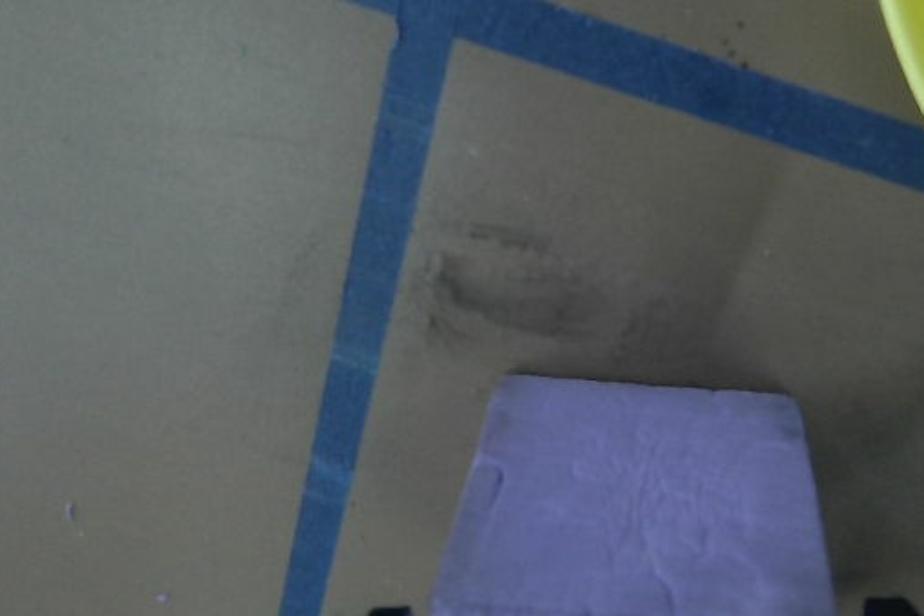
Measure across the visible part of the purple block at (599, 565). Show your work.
True size ≈ 5.5 cm
Opposite edges: (442, 565), (827, 565)
Size in the image = 827 - 442 = 385 px
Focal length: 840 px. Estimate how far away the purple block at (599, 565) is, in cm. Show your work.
Depth = focal length · true size / size in the image = 840 · 5.5 / 385 = 12.0 cm
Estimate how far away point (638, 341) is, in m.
0.161
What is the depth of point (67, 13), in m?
0.144
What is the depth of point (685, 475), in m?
0.139
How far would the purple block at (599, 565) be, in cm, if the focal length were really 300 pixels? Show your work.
Depth = focal length · true size / size in the image = 300 · 5.5 / 385 = 4.3 cm
